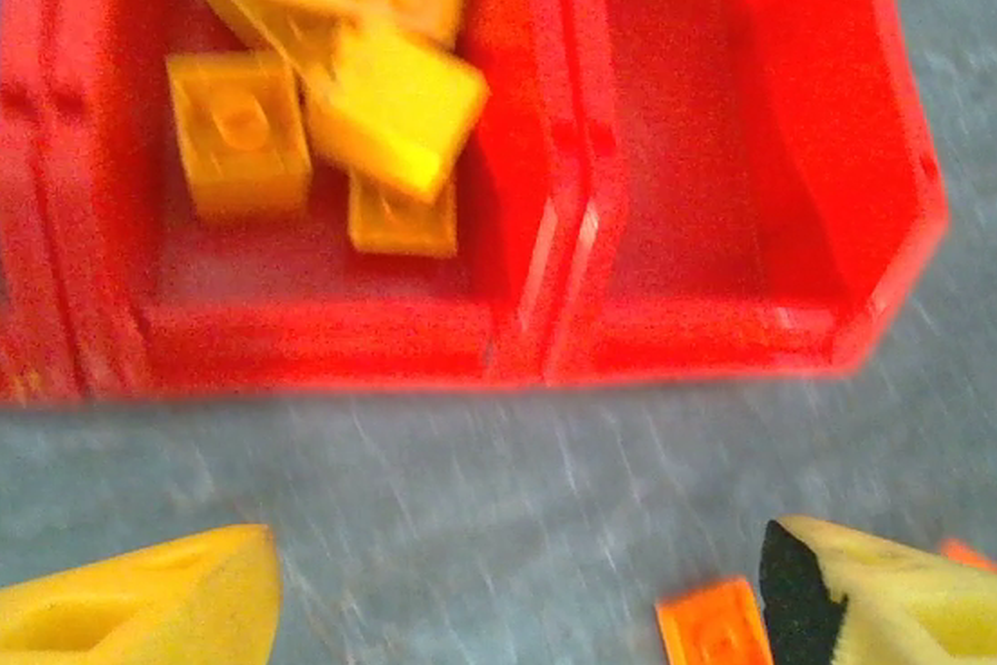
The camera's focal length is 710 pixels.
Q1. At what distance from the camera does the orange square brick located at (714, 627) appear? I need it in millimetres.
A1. 232 millimeters.

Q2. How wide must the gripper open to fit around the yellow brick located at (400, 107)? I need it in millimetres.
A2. 39 millimeters.

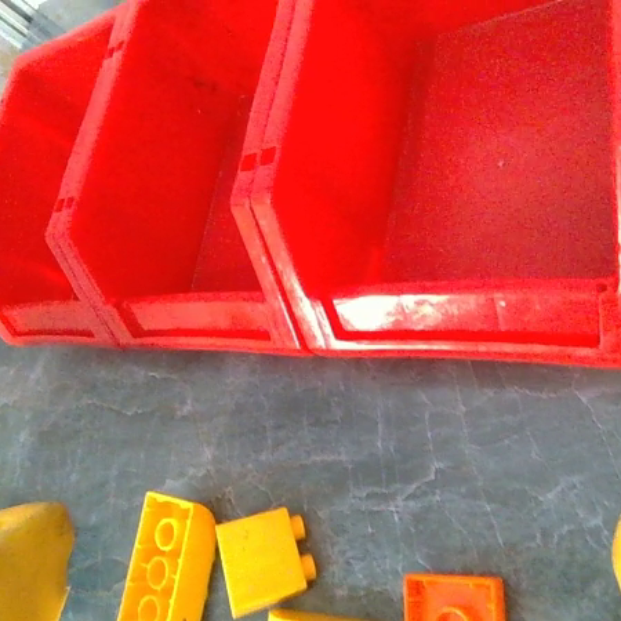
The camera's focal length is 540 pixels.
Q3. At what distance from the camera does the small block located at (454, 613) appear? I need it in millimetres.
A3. 176 millimeters.

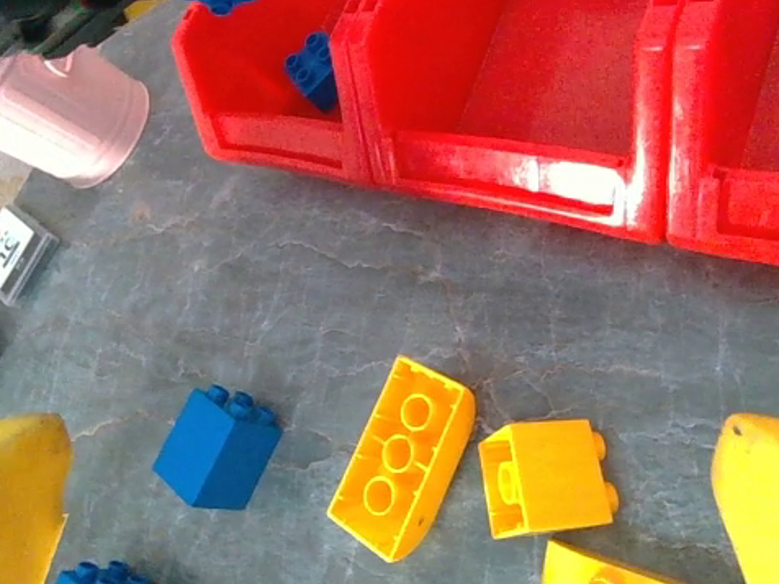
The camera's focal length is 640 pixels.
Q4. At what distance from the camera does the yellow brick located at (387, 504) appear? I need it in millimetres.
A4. 230 millimeters.

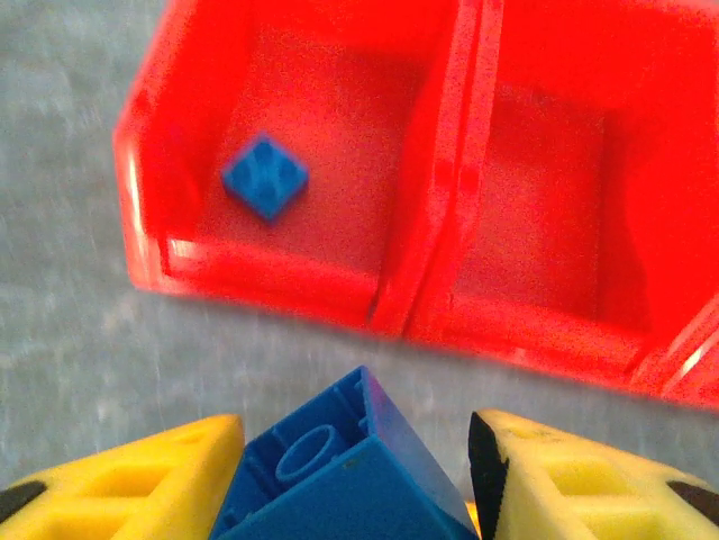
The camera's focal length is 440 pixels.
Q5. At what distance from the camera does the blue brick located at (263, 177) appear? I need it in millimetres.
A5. 215 millimeters.

